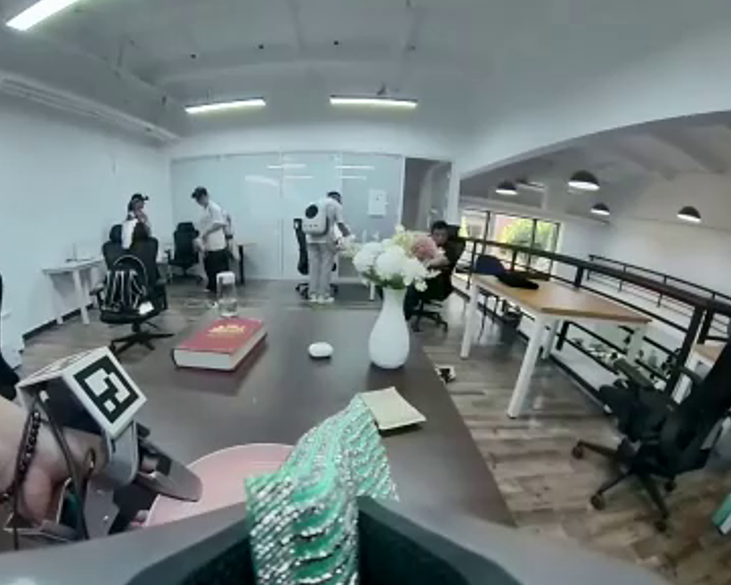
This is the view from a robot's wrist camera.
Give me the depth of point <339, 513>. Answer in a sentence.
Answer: The z-distance from the camera to point <339, 513> is 0.07 meters.
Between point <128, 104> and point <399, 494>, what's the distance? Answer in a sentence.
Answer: The straight-line distance between point <128, 104> and point <399, 494> is 5.47 meters.
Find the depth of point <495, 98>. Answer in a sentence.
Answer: From the viewpoint of this photo, point <495, 98> is 4.06 meters away.
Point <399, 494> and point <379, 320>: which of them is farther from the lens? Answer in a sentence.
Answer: Looking at point <399, 494> and point <379, 320>, the one further back is point <379, 320>.
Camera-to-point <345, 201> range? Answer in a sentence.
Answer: Point <345, 201> sits 5.20 meters from the camera.
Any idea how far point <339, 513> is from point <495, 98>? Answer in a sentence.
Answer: A string stretched from point <339, 513> to point <495, 98> would measure 5.25 meters.
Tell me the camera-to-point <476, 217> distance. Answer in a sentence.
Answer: Point <476, 217> lies at roughly 5.76 meters from the camera.
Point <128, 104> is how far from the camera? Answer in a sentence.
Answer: From where the picture was taken, point <128, 104> is about 3.42 meters away.
